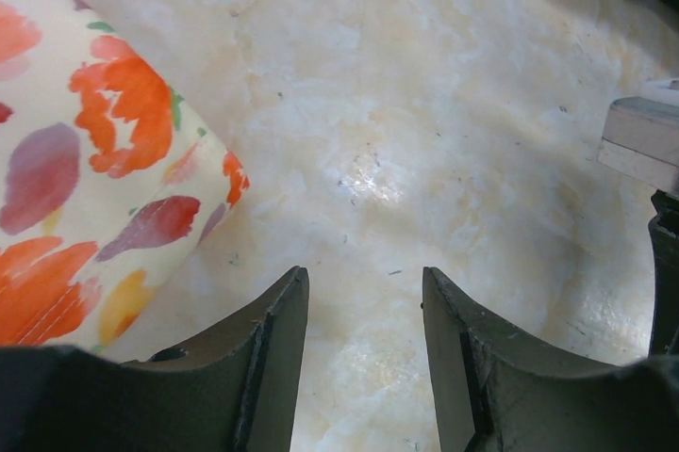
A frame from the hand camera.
<question>Is the floral pouch at (x=73, y=188) to your left, gripper-wise? (Y/N)</question>
<answer>Y</answer>
<question>How far is the floral pouch at (x=73, y=188) beyond where the jaws currently end, along the gripper axis?</question>
<answer>around 1.3 cm</answer>
